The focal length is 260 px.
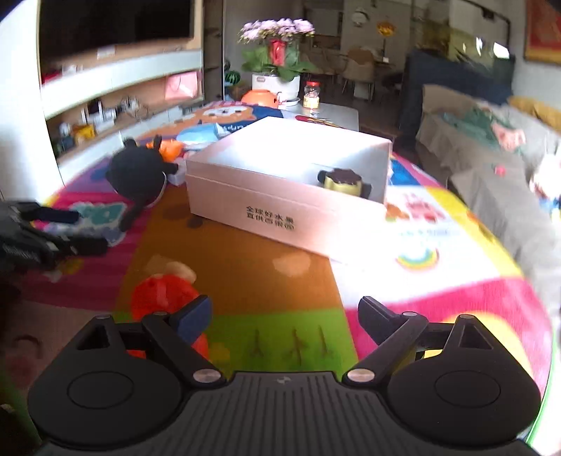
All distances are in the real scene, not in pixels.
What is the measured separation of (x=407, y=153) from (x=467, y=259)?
1.946 meters

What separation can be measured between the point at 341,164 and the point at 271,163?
105mm

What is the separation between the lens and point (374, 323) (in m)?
0.110

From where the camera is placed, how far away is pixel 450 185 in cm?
86.6

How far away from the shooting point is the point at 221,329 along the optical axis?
18.2 centimetres

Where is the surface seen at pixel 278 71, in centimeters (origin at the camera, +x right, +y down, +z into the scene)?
(-2.6, -80.3, 108.6)

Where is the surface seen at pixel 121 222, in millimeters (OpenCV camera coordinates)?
(-185, -16, 257)

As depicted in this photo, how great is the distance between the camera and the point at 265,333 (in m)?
0.182

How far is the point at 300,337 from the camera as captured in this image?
0.181 m

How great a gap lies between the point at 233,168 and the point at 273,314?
0.420 feet

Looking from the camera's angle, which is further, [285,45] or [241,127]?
[285,45]

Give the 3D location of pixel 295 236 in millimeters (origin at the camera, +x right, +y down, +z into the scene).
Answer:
(10, 0, 239)

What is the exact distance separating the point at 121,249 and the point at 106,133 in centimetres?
181.6

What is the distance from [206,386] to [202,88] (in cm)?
279.8

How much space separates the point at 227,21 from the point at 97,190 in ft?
10.823

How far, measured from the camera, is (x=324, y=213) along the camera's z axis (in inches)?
8.39

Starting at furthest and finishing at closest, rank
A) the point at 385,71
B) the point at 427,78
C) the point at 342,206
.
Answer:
the point at 385,71
the point at 427,78
the point at 342,206

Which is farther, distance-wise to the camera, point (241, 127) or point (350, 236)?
point (241, 127)

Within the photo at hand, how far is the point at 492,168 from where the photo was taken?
2.514 feet

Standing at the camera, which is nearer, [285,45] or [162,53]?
[285,45]

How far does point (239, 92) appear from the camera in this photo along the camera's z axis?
3.142 m

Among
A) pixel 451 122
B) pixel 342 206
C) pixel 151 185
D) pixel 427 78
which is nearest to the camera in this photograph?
pixel 342 206

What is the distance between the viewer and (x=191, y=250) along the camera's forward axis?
9.59 inches
